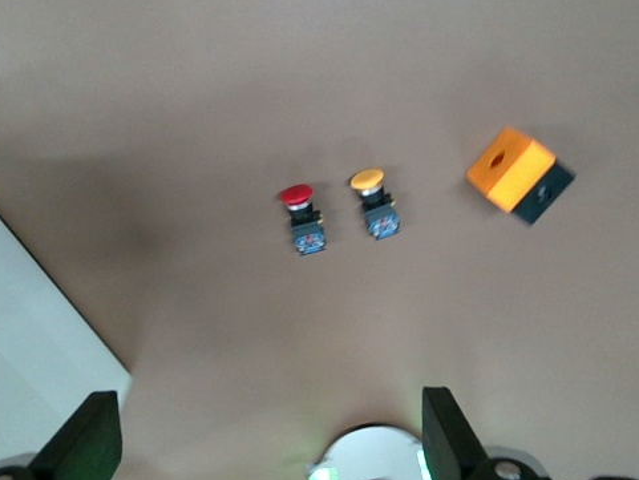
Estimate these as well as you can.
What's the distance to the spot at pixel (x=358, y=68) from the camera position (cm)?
55.0 centimeters
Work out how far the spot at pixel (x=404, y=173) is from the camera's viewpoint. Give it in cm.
60.4 centimeters
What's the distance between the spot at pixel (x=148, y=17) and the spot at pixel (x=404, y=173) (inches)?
13.0 inches
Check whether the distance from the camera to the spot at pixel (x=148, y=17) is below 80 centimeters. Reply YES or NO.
YES
